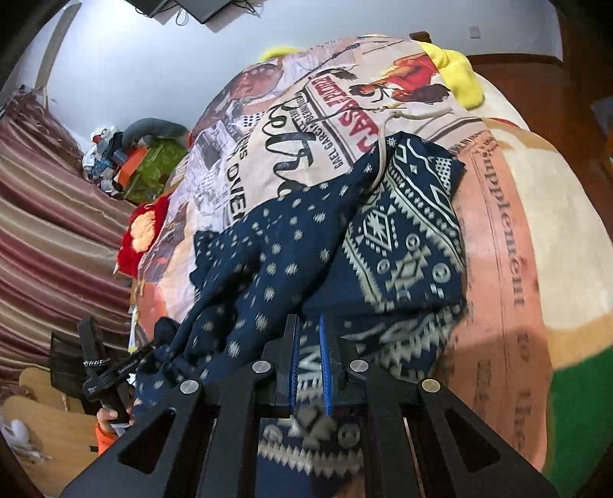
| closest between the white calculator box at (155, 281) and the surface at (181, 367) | Can't see any white calculator box. |
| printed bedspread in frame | Yes. |
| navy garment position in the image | (402, 244) |
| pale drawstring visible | Yes. |
